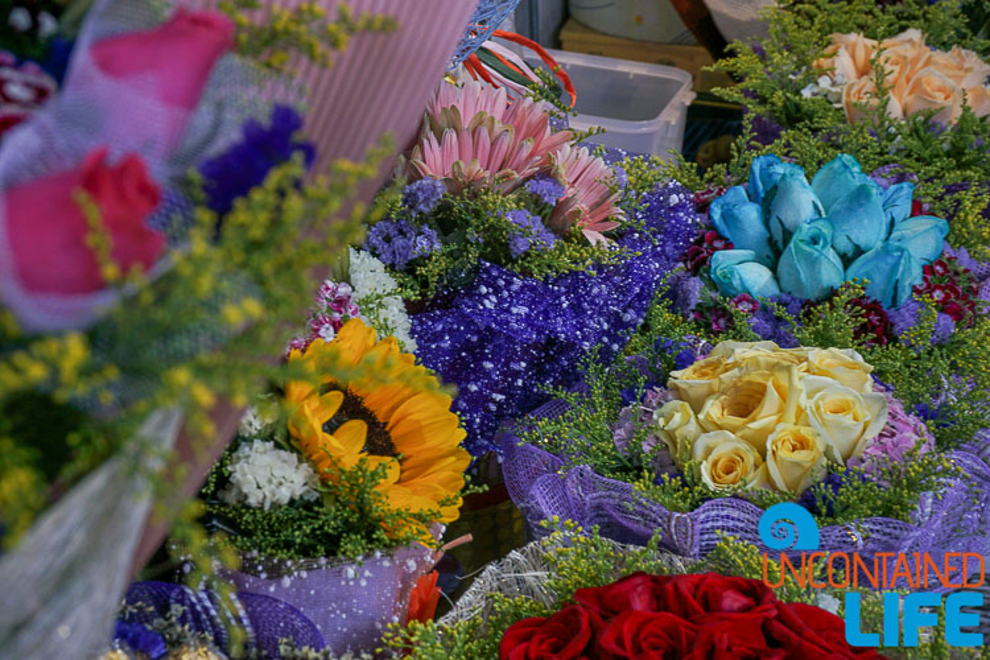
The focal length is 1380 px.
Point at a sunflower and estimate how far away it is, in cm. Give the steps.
Pixel: (380, 421)
Opposite edges: (293, 350), (460, 500)
Apparent size = sqrt((460 - 293)^2 + (500 - 350)^2) = 224 px
Actual size ≈ 15.2 cm
Depth = focal length * actual size / apparent size = 1380 * 15.2 / 224 = 93.6 cm
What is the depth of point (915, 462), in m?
0.95
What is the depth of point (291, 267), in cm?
60.5
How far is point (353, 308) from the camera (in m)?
1.01
